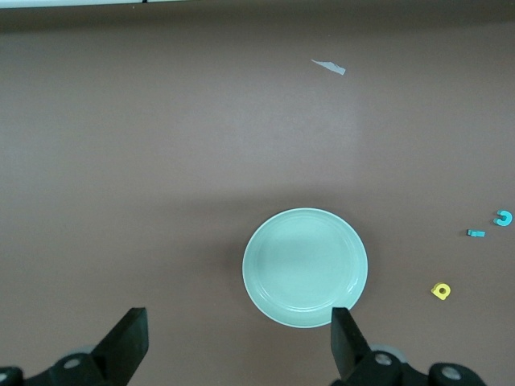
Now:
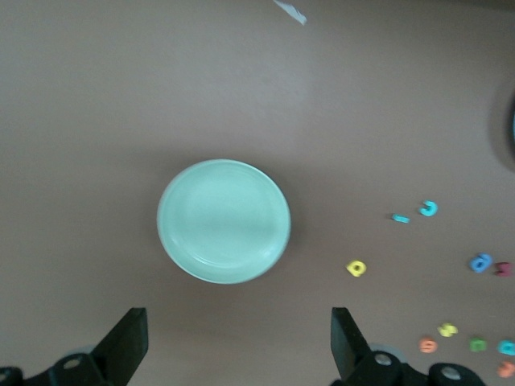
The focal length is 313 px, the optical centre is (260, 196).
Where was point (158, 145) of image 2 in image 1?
[231, 206]
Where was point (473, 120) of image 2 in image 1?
out of view
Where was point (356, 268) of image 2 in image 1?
[442, 290]
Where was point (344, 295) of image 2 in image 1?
[435, 320]
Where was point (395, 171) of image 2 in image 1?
[459, 188]
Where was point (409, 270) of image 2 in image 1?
[499, 284]
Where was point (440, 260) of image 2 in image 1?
out of view
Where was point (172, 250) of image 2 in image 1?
[259, 302]
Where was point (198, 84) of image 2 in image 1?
[258, 146]
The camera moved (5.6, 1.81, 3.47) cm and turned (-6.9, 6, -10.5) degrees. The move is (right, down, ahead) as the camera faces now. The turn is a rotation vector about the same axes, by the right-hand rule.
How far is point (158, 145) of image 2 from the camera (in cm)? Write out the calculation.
In image 1: (231, 206)
Lens distortion: small
With the camera's turn undone = (231, 206) rotated by (6.9, -6, 10.5) degrees = (200, 160)
Shift in x = 200 - 158 = 42 px
Pixels from centre = 200 - 260 = -60 px
Depth = (focal length * move right - pixels from centre * move ahead) / shift = (313 * 5.6 - (-60) * 3.47) / 42 = (1752.8 - (-208.2)) / 42 = 1961 / 42 = 46.7 cm
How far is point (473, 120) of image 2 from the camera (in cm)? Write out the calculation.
In image 1: out of view, so can't triangulate
Depth ≈ 47.5 cm
